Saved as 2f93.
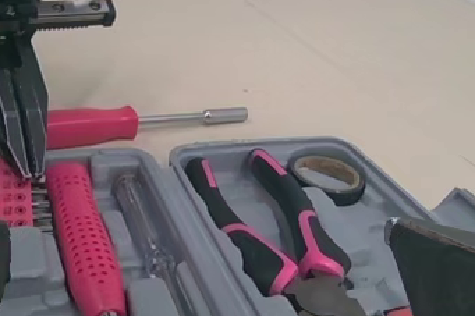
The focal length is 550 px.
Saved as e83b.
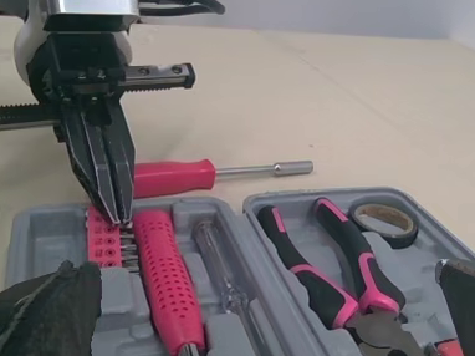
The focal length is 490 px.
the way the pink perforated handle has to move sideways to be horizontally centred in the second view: right.
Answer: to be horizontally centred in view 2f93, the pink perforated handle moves right.
